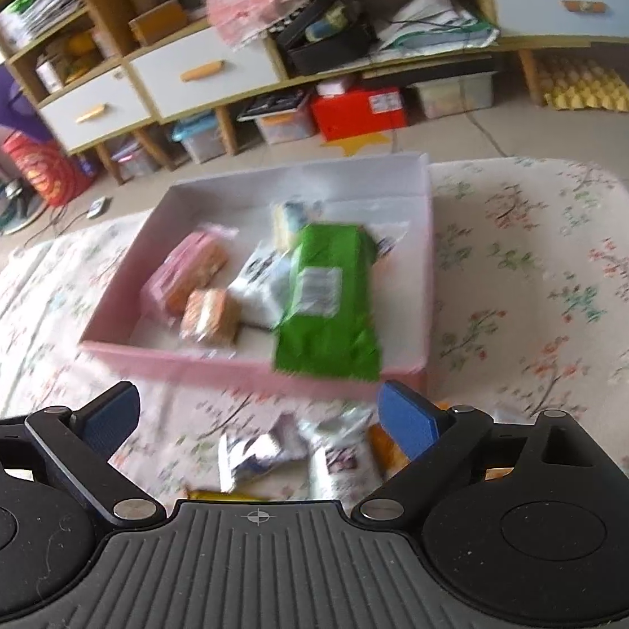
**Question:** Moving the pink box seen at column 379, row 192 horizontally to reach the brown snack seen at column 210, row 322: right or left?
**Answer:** Left.

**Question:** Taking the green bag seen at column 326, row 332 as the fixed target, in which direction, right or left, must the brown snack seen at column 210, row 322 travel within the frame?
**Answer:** Right.

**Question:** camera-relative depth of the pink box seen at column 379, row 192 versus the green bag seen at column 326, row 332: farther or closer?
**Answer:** Farther.

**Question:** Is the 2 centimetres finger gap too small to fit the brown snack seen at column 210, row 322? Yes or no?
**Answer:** Yes.

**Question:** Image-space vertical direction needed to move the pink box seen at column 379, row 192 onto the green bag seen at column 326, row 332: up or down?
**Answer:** Down.

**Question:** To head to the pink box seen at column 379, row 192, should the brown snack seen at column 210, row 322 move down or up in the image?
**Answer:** Up.

